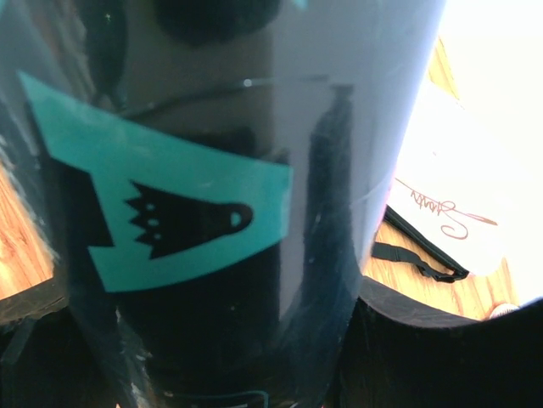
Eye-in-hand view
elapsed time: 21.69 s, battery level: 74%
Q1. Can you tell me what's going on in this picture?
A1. A glossy dark object with a teal design fills the view close to a black gripper, with a white item and a black strap lying on a wooden surface behind it.

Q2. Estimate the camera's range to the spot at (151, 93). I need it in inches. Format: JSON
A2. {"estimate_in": 1.6}

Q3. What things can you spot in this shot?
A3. Dark shiny object, white pouch-like item, black strap, gripper, wooden surface

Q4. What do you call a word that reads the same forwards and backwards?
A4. It's called a palindrome, like "level".

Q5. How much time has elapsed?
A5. 21.69 s

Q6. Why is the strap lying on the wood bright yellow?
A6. It isn't yellow; it's black.

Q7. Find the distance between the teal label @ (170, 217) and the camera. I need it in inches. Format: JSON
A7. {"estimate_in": 1.9}

